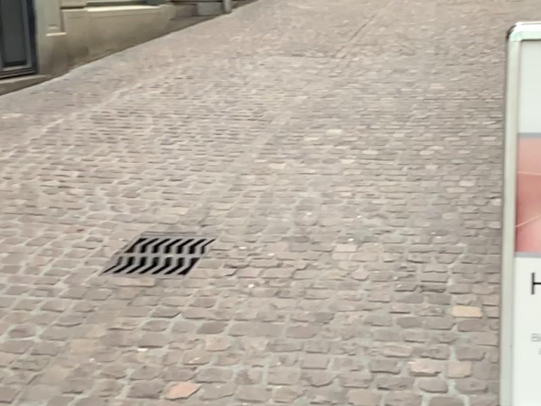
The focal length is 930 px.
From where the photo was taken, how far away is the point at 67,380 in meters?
3.00

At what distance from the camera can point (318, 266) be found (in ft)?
12.6

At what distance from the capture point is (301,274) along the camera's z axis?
3754 mm

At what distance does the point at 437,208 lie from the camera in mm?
4440

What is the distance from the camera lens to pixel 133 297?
3.63 metres

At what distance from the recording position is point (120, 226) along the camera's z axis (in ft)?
14.6

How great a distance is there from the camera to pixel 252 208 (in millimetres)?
4617

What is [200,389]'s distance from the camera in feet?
9.51
